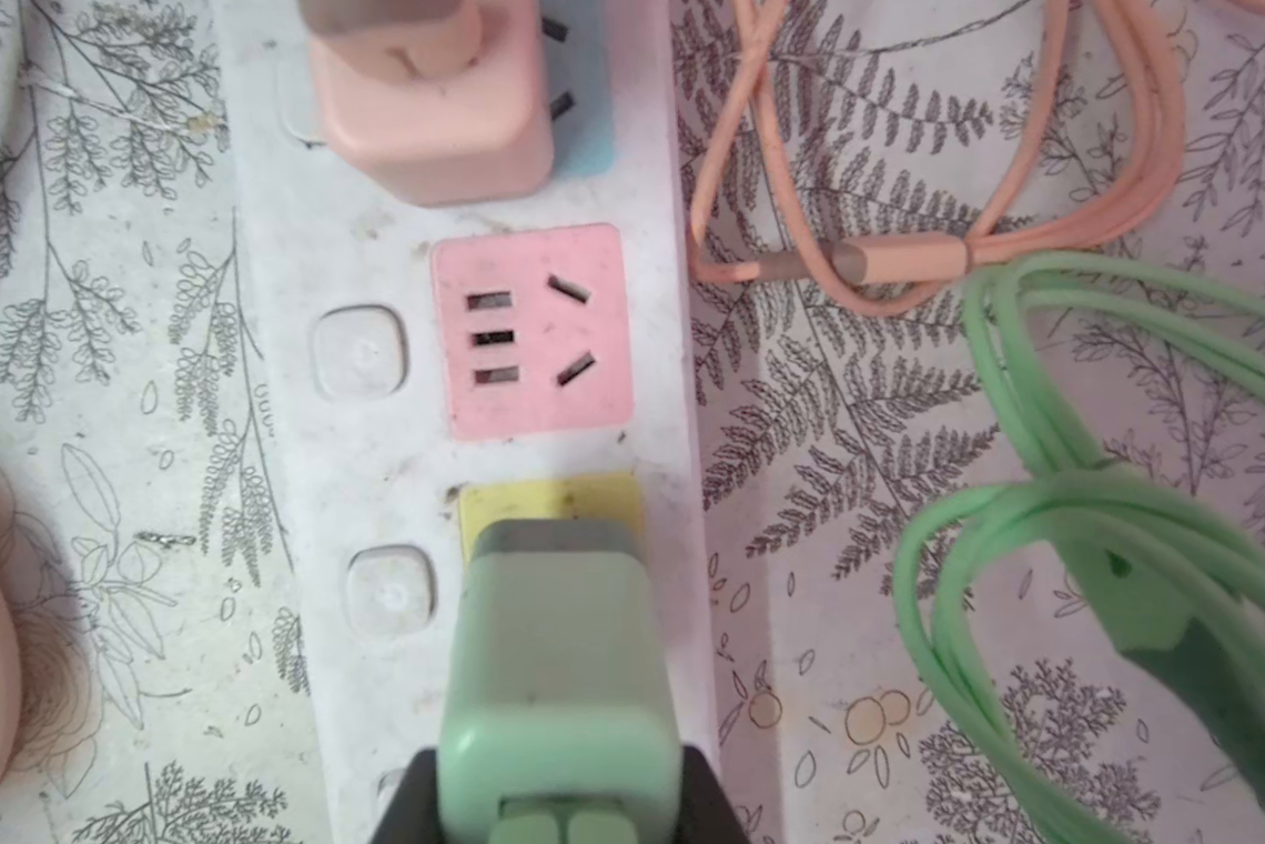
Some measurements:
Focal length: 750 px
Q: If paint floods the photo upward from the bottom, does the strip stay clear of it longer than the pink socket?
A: yes
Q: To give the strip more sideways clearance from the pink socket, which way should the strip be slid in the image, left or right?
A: left
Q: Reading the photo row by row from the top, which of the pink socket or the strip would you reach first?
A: the strip
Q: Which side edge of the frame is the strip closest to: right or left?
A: left
